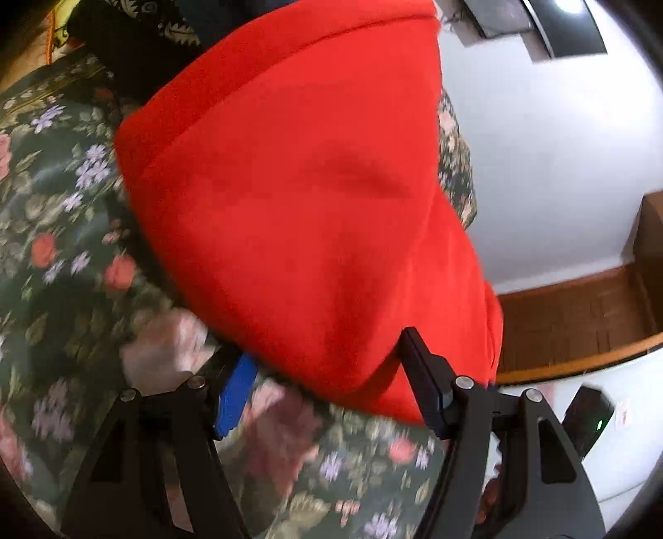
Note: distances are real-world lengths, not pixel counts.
Q: distance between the point at (141, 367) and the point at (117, 321)? No need to be exact. Say it as you would aloud.

Two centimetres

Which one is closer to the lens, the point at (182, 203) or the point at (350, 297), in this image?

The point at (182, 203)

What depth would a depth sensor at the camera report for the point at (543, 225)? No need to be exact. Say it as you would aloud.

One hundred twenty-nine centimetres

Could you estimate how far the point at (160, 338) is from the camera? No need to be exact. Say it as you would aloud.

Eight centimetres

Guess how far the point at (417, 461) is from the lens. No need to be exact. Say it as you would aloud.

Fourteen centimetres

Give me the range from the camera to the point at (141, 367). No need to be exact. Say it as you would aloud.

Seven centimetres

Checking: how far is the point at (350, 297) from the point at (417, 461)? No need to be exact. Say it as you would aloud.

Fifteen centimetres

What's the z-distance of the point at (117, 321) from the camera? No need to be exact. Say it as you would aloud.

Seven centimetres

